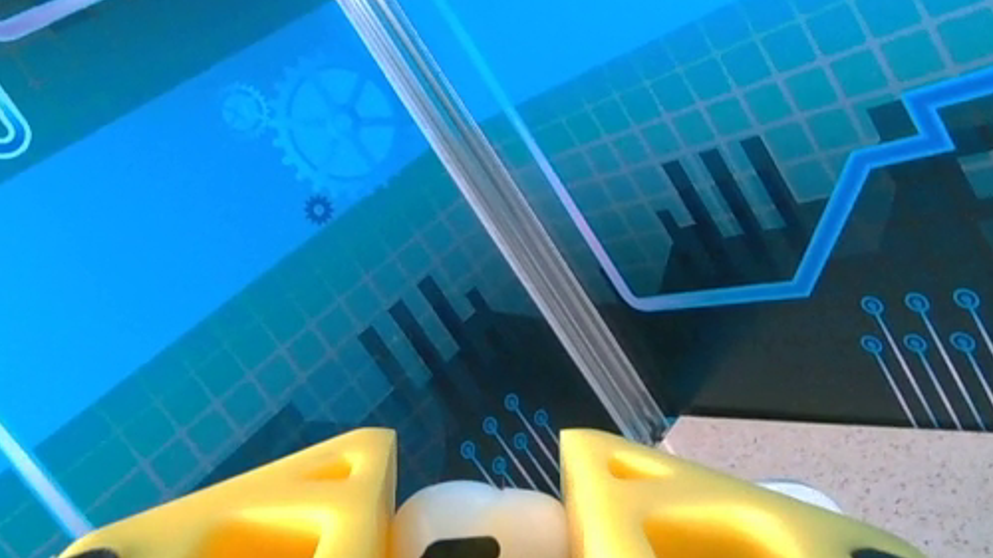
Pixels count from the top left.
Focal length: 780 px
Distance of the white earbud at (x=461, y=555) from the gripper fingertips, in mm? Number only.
13
